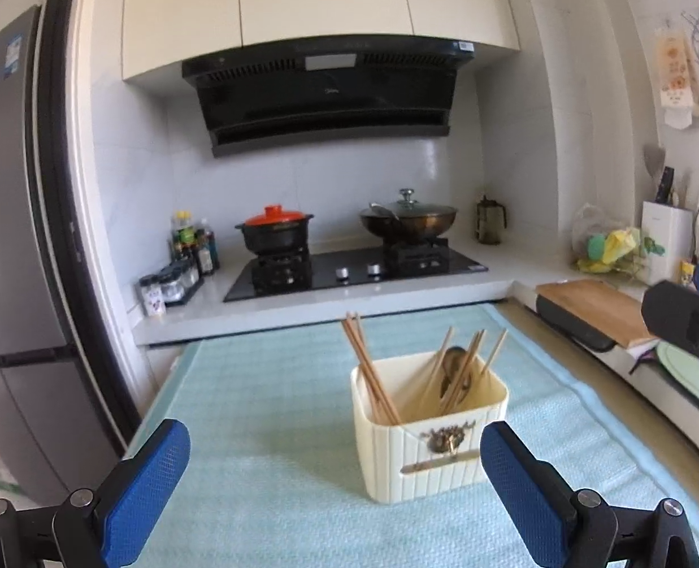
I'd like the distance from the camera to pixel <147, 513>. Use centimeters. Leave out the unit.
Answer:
6.7
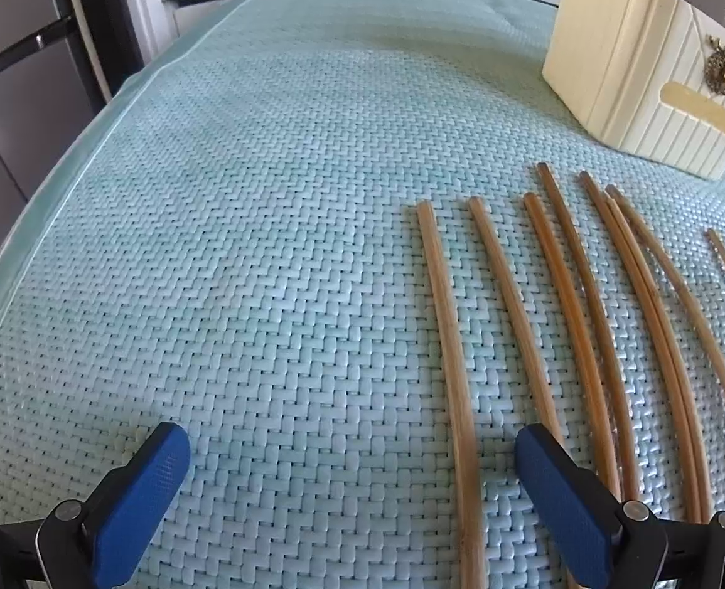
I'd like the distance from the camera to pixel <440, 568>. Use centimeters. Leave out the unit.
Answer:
8.6
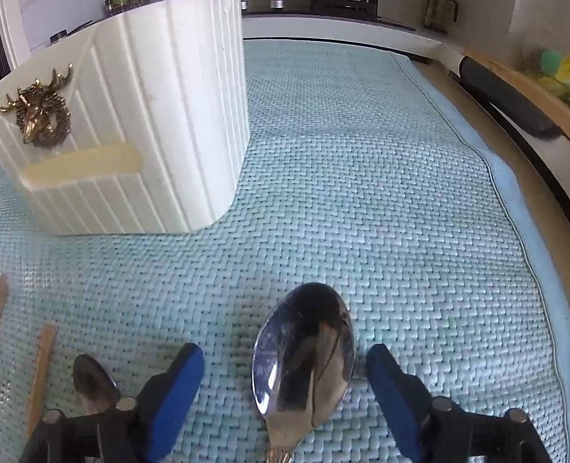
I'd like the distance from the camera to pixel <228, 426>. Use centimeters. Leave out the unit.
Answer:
9.3
